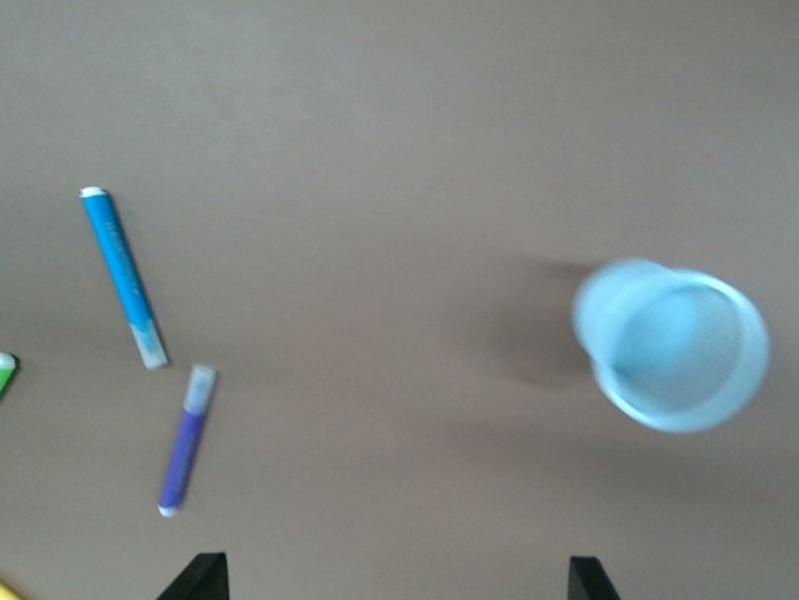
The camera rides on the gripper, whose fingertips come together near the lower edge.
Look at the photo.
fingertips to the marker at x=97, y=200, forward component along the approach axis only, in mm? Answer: 260 mm.
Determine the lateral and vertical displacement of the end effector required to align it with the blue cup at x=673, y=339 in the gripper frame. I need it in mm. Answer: Right by 177 mm, up by 46 mm.
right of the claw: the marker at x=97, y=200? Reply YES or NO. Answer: NO.
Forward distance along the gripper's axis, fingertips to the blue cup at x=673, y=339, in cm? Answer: 25.3 cm.
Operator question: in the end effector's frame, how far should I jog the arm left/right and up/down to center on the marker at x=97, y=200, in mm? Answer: Left by 231 mm, up by 144 mm.
